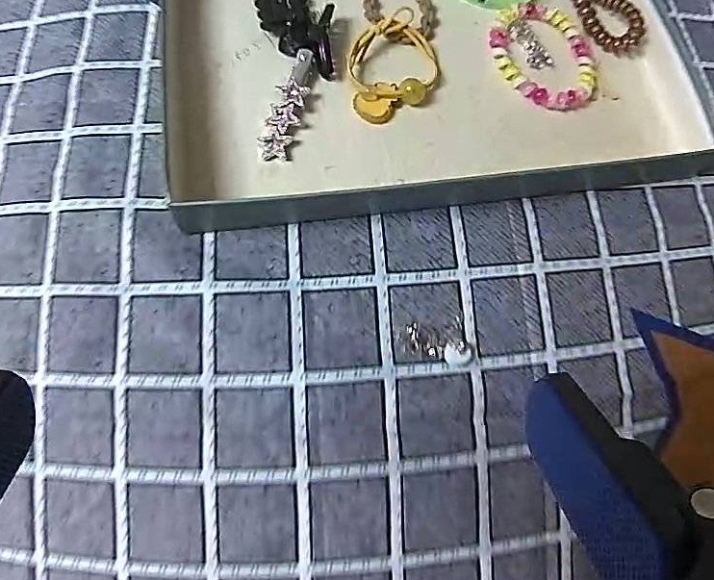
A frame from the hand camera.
At what distance from the camera does pixel (197, 263) appear? -> It's about 0.265 meters away.
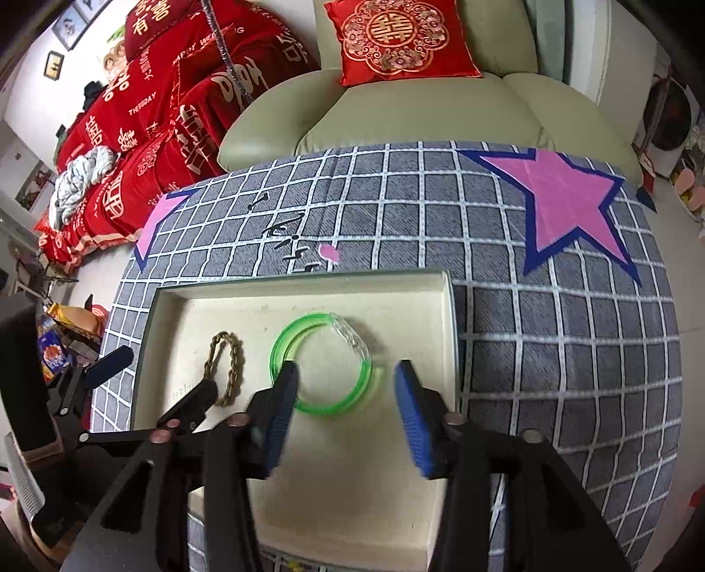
At what distance from the camera does pixel (374, 416) appear? -> It's about 0.177 meters away.
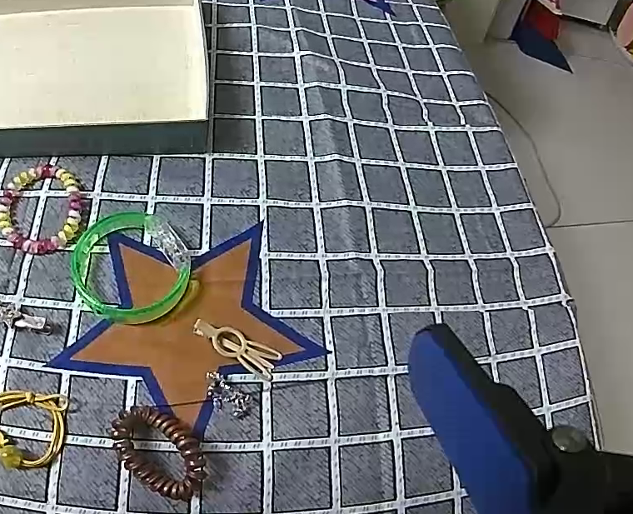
At what distance from the camera does pixel (371, 326) appear? -> It's about 0.332 meters away.
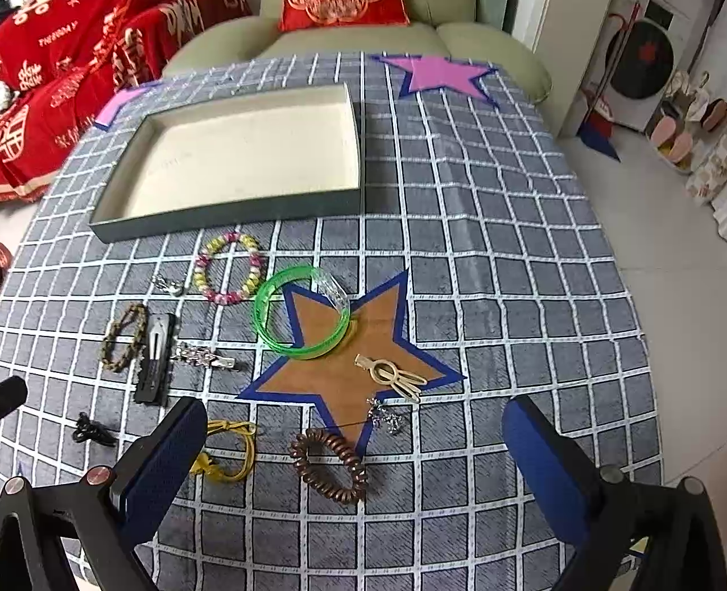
At what distance from the camera does pixel (428, 531) appear? -> It's about 0.200 meters away.
